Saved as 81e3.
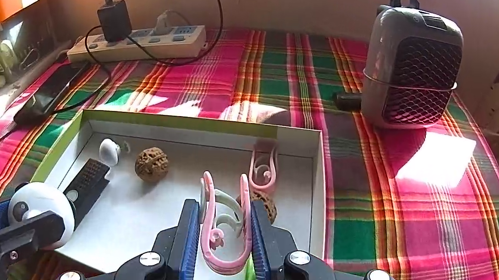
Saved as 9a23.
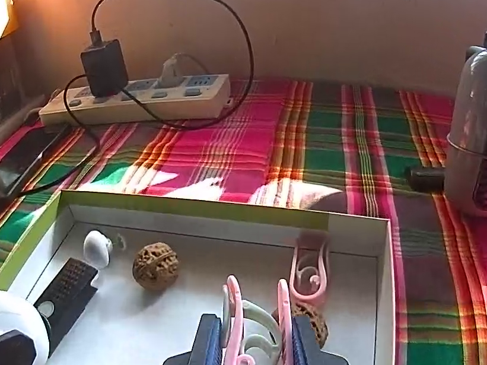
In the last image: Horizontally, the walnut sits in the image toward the left.
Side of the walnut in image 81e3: left.
